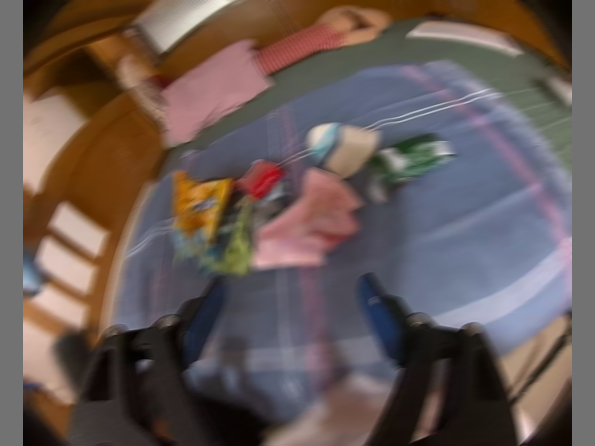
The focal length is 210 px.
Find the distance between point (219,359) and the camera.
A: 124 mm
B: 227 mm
B: 227 mm

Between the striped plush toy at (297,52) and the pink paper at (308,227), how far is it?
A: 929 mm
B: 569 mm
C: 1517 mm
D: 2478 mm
A: 929 mm

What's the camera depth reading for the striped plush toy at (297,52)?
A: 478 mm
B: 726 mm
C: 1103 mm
B: 726 mm

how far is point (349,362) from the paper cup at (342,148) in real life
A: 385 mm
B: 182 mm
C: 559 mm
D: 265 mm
D: 265 mm

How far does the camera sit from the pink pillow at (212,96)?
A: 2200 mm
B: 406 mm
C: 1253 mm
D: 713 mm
D: 713 mm

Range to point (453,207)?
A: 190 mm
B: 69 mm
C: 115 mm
A: 190 mm

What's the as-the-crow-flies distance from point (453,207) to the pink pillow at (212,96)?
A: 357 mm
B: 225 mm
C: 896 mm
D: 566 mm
C: 896 mm

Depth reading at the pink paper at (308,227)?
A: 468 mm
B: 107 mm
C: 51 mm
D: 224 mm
D: 224 mm

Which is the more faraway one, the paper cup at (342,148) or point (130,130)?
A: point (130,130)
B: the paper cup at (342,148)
A: point (130,130)

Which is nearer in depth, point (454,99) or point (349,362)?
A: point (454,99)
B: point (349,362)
B: point (349,362)

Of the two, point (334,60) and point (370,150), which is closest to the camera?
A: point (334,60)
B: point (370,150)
B: point (370,150)

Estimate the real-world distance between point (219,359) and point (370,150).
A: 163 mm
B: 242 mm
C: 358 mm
C: 358 mm

